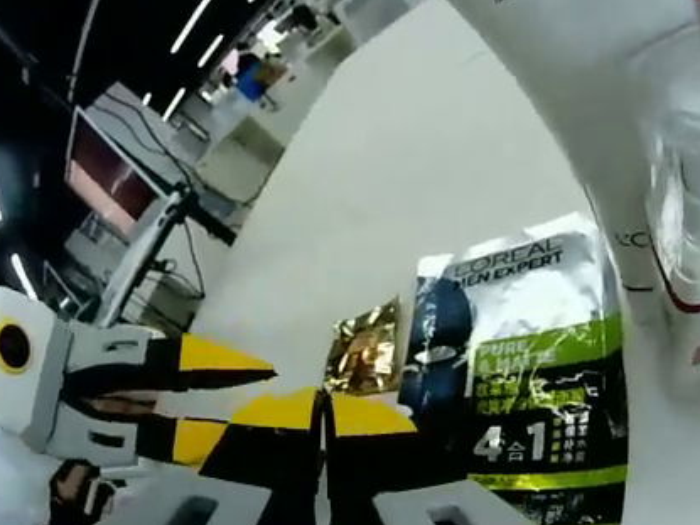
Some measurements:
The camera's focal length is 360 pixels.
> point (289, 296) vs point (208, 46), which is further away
point (208, 46)
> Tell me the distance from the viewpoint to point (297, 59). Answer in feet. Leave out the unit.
8.0
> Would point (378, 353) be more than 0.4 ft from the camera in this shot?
Yes
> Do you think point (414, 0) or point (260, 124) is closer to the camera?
point (414, 0)
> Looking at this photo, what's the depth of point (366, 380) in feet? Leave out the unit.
0.7
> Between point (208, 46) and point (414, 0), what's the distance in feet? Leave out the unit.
11.5
